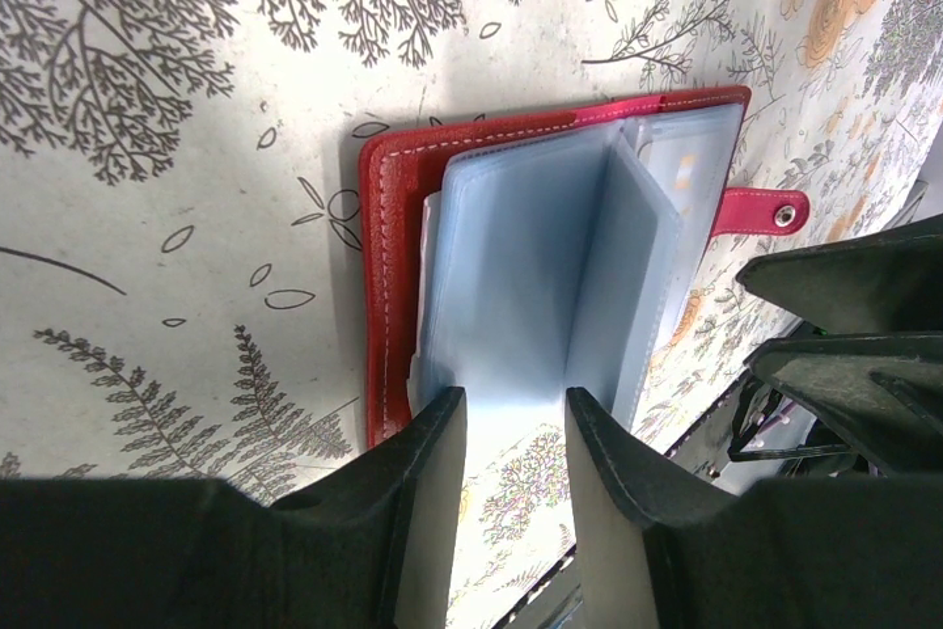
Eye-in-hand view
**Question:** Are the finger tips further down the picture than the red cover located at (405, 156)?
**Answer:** Yes.

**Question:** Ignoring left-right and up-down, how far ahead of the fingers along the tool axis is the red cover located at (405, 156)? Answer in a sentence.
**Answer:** The red cover located at (405, 156) is 1.1 centimetres ahead.

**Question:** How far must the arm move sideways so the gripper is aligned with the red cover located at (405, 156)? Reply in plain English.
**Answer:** Roughly 2.1 centimetres to the left for the red cover located at (405, 156).

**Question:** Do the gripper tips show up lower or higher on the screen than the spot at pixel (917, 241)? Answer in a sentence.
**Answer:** The gripper tips are lower in the photo.

